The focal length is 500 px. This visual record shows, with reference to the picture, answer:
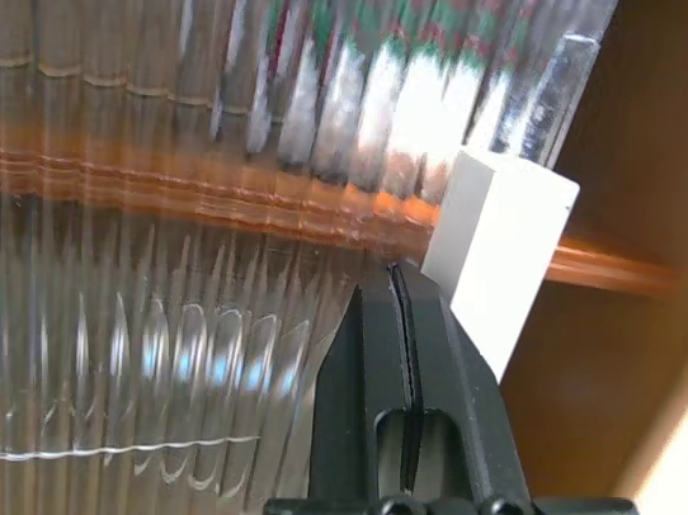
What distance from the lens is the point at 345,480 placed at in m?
0.06

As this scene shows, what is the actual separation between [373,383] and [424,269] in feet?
0.13

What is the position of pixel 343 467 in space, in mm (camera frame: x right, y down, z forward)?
(0, 27, 63)

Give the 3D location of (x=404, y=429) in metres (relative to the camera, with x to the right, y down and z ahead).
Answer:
(0.008, 0.024, 0.068)

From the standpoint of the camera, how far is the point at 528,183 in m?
0.09

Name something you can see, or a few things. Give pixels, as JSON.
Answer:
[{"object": "toy", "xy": [382, 64]}]

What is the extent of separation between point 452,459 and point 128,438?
0.434 ft

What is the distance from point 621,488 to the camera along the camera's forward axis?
160 millimetres

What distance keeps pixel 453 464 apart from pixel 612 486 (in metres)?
0.13

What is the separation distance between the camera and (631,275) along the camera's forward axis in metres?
0.15

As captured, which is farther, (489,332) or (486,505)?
(489,332)

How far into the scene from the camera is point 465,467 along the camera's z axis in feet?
0.21

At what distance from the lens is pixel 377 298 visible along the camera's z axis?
0.09 meters

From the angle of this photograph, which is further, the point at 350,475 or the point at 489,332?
the point at 489,332

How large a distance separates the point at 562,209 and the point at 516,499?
5.3 centimetres

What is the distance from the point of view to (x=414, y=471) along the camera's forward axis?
0.07 metres

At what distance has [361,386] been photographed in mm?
71
